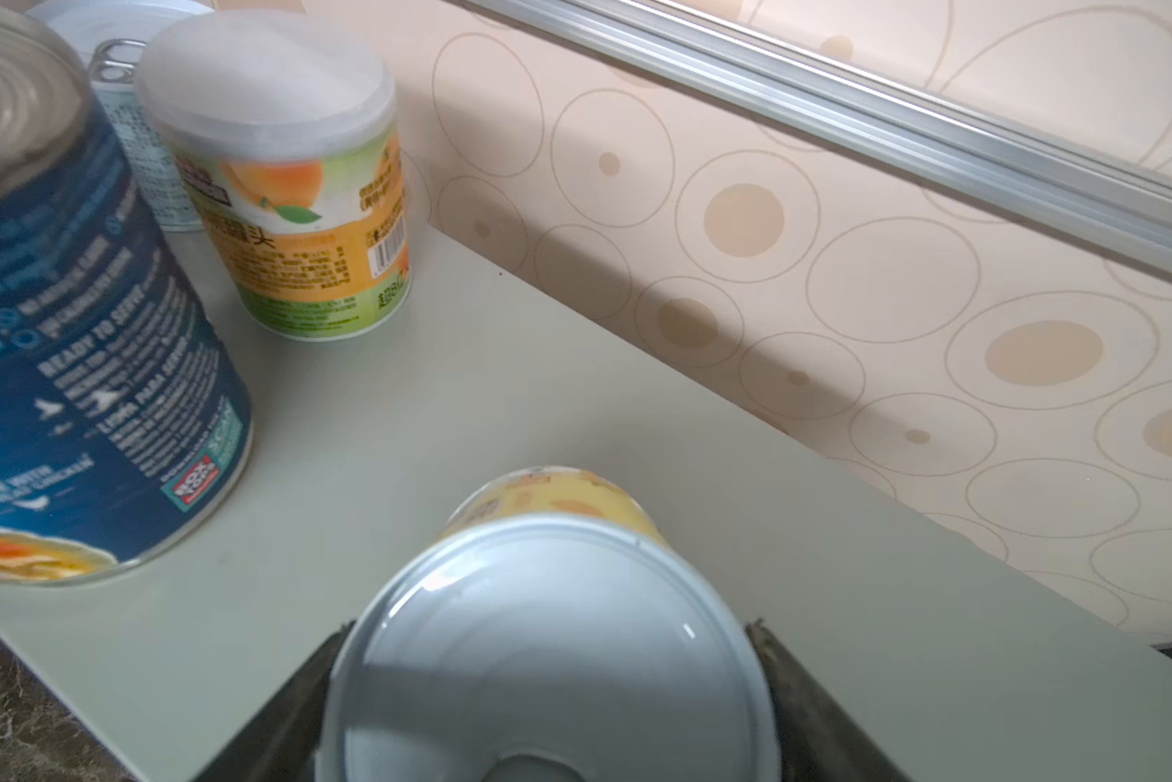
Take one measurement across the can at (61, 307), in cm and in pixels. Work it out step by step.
Actual size ≈ 12.6 cm
Endpoints: (61, 40), (61, 580)
Size in the image = 580 - 40 = 540 px
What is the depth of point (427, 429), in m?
0.186
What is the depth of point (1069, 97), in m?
0.245
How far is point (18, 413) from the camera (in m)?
0.093
